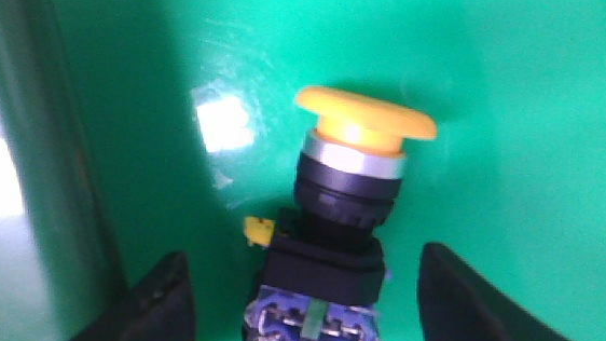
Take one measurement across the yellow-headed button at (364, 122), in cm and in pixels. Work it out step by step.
Real size: about 1.3 cm
Endpoints: (357, 148), (371, 98)
Apparent size = sqrt((371 - 357)^2 + (148 - 98)^2) = 52 px
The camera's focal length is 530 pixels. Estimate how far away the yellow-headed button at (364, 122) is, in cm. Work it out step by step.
Depth = focal length * real size / apparent size = 530 * 1.3 / 52 = 13.2 cm
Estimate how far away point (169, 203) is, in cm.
15.2
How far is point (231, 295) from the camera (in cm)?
15.5
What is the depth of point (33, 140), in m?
0.099
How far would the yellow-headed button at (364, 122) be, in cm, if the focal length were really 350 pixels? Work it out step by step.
Depth = focal length * real size / apparent size = 350 * 1.3 / 52 = 8.8 cm
